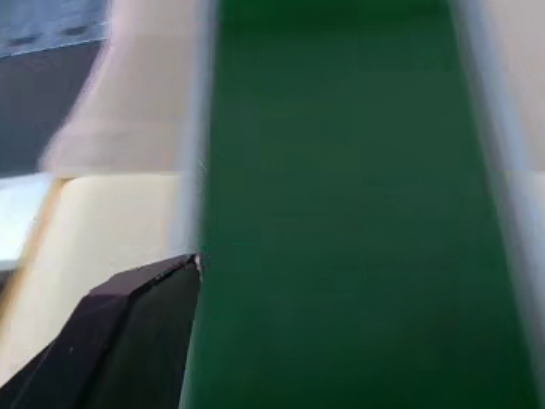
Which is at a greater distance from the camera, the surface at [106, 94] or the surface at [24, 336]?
Probably the surface at [106, 94].
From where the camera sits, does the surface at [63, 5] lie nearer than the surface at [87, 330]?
No.
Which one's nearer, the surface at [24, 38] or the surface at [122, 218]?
Looks like the surface at [122, 218].
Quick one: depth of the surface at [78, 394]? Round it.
I'd estimate 6 cm.
